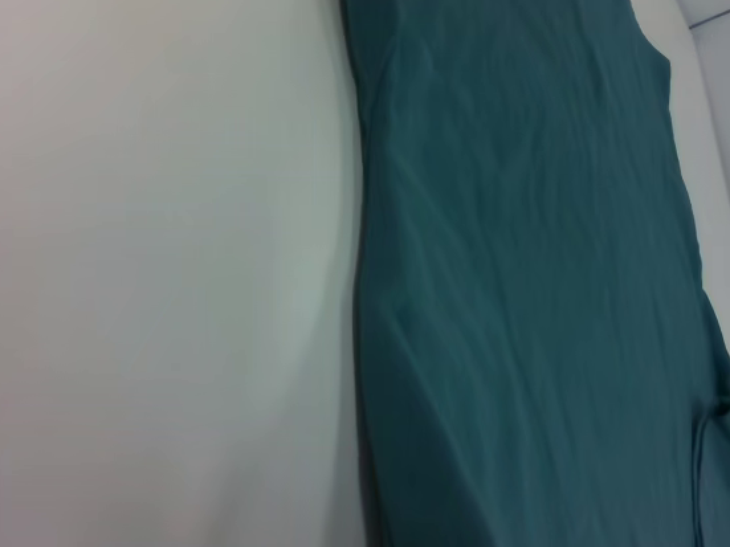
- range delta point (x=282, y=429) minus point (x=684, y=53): -824 mm
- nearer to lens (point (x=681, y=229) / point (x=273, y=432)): point (x=273, y=432)
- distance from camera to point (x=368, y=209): 263 mm
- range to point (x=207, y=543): 168 mm
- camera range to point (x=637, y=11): 818 mm
